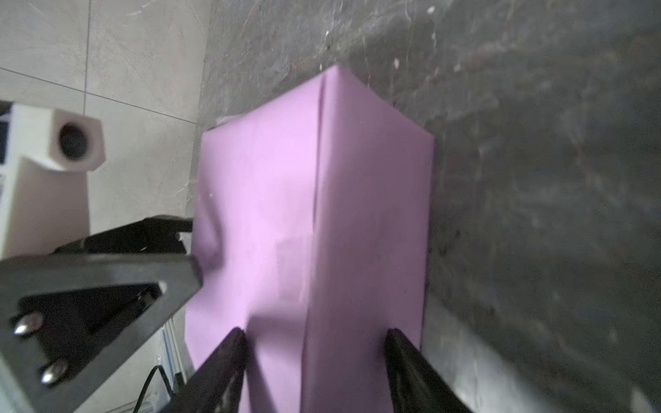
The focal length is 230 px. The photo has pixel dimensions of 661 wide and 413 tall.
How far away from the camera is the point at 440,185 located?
0.374ft

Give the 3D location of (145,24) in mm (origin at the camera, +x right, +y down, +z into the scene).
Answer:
(-341, -341, 461)

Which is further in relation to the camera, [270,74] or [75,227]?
[270,74]

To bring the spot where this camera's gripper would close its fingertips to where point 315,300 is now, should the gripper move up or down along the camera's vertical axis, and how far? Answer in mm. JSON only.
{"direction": "up", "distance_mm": 24}

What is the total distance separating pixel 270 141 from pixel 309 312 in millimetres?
61

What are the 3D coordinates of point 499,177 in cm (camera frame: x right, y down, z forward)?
(7.7, -1.1, 9.7)

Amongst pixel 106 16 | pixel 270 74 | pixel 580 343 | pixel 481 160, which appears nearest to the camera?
pixel 580 343

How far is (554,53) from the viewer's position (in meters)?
0.087

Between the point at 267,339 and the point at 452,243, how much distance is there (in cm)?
9.0

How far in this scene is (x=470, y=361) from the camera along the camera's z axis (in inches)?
3.98

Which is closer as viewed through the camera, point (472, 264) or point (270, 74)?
point (472, 264)

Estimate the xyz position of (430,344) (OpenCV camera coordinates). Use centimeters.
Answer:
(5.6, 6.4, 11.4)

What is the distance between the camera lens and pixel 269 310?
0.274 ft

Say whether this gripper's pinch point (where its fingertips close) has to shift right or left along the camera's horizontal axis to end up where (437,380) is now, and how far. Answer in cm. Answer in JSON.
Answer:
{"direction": "right", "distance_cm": 3.5}

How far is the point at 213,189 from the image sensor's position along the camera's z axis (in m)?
0.133

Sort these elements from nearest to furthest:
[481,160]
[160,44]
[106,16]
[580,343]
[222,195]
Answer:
[580,343] < [481,160] < [222,195] < [106,16] < [160,44]

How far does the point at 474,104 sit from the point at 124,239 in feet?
0.740

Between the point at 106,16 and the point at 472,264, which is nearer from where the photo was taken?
the point at 472,264

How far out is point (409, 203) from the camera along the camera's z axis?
4.01 inches

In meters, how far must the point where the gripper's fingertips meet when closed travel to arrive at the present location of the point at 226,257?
0.054

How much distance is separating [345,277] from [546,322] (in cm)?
7.7

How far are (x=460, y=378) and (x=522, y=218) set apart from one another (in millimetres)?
71

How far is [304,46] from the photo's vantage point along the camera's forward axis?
206 mm

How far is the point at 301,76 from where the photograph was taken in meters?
0.208

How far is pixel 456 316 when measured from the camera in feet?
0.348

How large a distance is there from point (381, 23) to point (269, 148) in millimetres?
118

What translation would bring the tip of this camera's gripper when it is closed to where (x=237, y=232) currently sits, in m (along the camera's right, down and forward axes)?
(-0.036, -0.039, 0.013)
